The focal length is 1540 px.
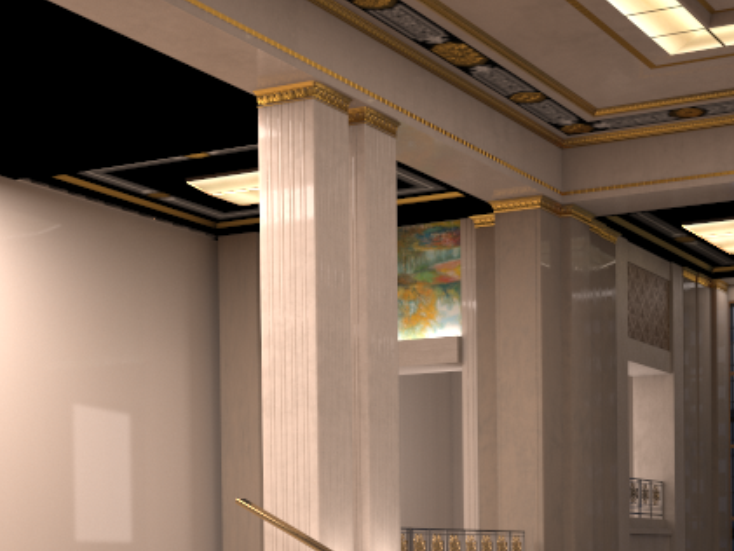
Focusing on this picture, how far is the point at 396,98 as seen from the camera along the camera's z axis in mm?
18250

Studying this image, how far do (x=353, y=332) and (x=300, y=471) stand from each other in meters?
1.92

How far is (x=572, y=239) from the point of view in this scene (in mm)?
22255

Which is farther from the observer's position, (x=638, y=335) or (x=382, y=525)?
(x=638, y=335)

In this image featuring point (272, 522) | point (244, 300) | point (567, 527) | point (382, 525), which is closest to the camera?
point (272, 522)

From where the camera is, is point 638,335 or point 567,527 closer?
point 567,527

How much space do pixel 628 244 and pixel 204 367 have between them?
695 cm

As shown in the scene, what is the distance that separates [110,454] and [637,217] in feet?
28.3

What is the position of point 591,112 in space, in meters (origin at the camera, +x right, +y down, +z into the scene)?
(3.01, -2.14, 21.10)

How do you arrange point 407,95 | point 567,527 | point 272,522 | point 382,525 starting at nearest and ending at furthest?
point 272,522 < point 382,525 < point 407,95 < point 567,527

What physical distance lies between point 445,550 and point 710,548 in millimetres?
9811

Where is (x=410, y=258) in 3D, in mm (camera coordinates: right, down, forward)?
(661, -234, 23584)

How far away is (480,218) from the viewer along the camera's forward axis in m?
23.0

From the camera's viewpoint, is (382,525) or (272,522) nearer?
(272,522)

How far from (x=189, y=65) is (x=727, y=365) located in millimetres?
14909

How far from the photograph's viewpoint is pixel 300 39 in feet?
54.5

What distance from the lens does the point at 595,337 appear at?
2303cm

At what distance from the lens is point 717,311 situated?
91.4 ft

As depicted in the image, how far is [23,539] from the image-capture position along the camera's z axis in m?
20.3

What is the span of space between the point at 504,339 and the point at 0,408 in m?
6.84

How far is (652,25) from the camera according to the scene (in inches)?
708

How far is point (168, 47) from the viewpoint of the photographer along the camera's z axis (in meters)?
15.9

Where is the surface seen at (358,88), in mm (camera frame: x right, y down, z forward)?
(-74, -1986, 17496)
